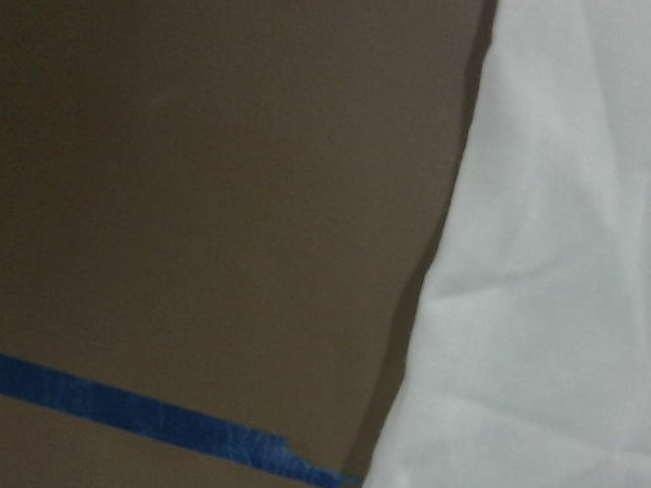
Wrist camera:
[request] The spot at pixel (610, 121): less than 300 millimeters from camera? Reply YES or NO.
[reply] YES
[request] What's the distance to the spot at pixel (170, 187) from the camera position? Report lengths in mm. Reply in plain English.
[reply] 148 millimeters, roughly.
[request] Is the camera more than 62 millimeters away from the spot at pixel (119, 410)? Reply YES or NO.
[reply] YES
[request] Depth reading at the spot at pixel (281, 162)? Report lengths in mm. Reply in plain English.
[reply] Around 149 millimeters.
